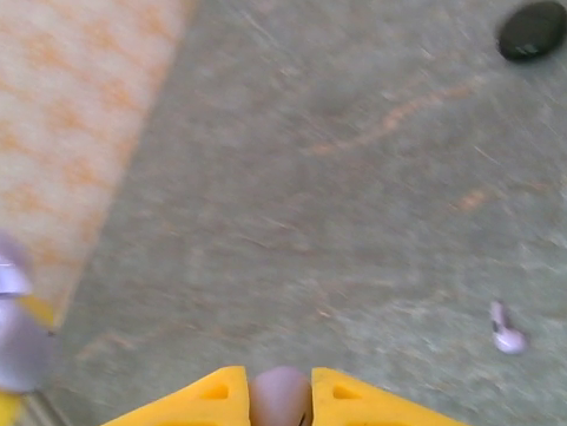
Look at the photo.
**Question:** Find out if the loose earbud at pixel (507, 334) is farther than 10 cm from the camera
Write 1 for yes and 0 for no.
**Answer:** 1

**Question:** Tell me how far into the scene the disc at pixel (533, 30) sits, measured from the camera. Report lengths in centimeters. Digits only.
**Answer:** 33.8

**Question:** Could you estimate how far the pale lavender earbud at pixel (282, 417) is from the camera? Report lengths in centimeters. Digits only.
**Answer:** 8.3

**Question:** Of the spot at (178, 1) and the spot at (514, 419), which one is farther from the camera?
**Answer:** spot at (178, 1)

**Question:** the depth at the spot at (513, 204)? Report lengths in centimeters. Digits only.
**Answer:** 32.0

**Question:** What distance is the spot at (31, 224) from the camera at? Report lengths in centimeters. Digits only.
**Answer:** 71.5

